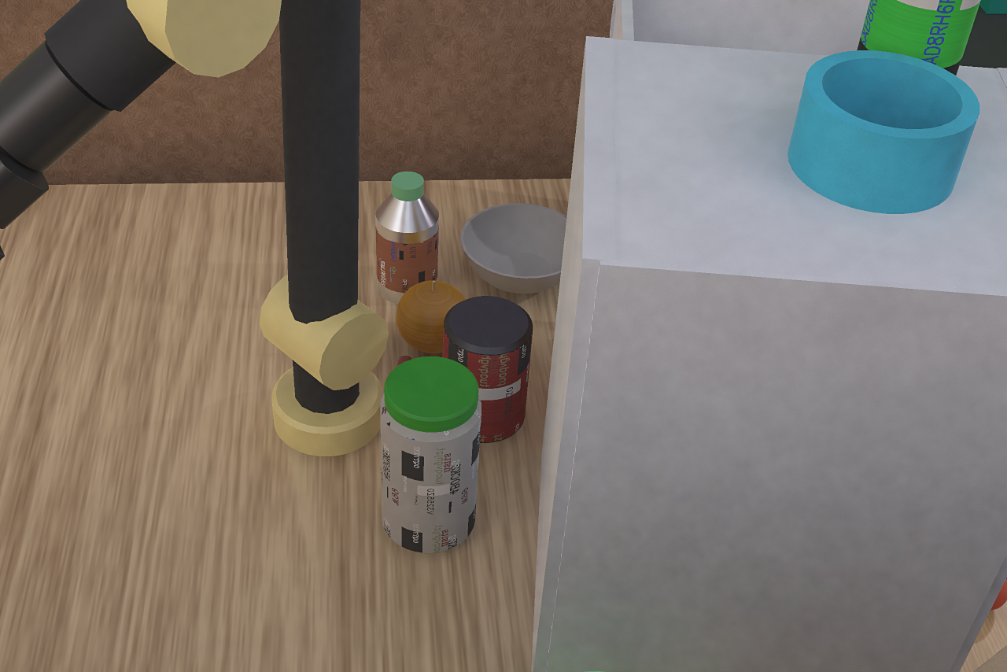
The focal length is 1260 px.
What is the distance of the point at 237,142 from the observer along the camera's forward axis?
4.570ft

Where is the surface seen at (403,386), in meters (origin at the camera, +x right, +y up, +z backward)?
(-0.073, -0.037, -0.915)

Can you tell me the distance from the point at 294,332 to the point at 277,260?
0.283 m

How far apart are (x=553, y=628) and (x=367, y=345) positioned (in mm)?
294

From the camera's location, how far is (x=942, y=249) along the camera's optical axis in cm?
66.3

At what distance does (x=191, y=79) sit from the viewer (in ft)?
4.384

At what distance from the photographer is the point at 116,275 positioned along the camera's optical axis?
1230 mm

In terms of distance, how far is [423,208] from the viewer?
1167mm

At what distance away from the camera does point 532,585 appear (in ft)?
3.192

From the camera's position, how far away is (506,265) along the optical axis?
1268mm

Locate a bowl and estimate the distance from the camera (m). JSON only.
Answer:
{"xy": [516, 246], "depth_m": 1.286}

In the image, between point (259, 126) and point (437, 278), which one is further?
point (259, 126)

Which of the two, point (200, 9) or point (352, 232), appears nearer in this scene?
point (200, 9)

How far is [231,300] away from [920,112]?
0.705 m

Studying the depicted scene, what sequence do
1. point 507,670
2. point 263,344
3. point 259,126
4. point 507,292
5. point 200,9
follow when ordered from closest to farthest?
point 200,9, point 507,670, point 263,344, point 507,292, point 259,126

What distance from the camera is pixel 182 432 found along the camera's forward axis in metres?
1.075

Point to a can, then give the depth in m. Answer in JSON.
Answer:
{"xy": [492, 359], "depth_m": 1.016}

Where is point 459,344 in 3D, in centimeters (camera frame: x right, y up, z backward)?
(-3.5, -0.7, -101.8)

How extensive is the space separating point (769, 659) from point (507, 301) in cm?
37.0
